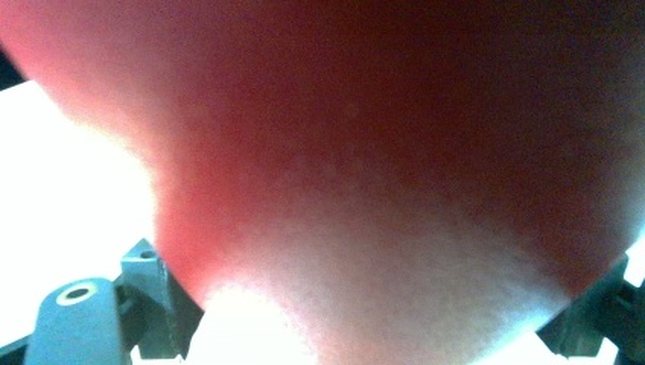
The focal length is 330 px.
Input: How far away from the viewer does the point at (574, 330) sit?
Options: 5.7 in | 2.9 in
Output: 2.9 in
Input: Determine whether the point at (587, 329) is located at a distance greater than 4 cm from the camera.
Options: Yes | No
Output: Yes
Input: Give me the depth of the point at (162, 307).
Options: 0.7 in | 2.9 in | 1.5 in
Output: 2.9 in
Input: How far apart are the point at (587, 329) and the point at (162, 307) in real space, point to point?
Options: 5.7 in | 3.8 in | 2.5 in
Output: 3.8 in
